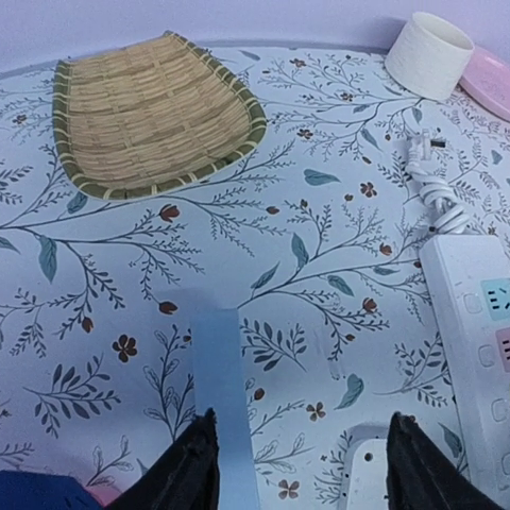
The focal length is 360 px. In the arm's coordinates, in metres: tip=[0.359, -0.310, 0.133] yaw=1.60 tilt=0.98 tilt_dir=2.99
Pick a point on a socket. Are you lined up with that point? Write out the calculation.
Socket: pixel (494, 368)
Going straight down, the gripper lands at: (249, 434)
Offset right in the picture: about 0.171 m
Offset up in the picture: about 0.036 m
Picture right, in the arm's axes = (cos(yaw), sin(yaw)) = (cos(1.60), sin(1.60)) = (-0.029, 1.000)
Picture up, in the arm's axes = (-sin(yaw), cos(yaw)) = (-1.000, -0.029)
Move = offset right * picture right + offset up * picture up = 0.171 * (-0.029, 1.000) + 0.036 * (-1.000, -0.029) = (-0.041, 0.170) m
New position = tip + move = (0.359, -0.310) + (-0.041, 0.170) = (0.318, -0.140) m
Length of the move = sqrt((-0.041)^2 + 0.170^2) = 0.175 m
Lined up (within 0.02 m)? 0.175 >= 0.02, so no
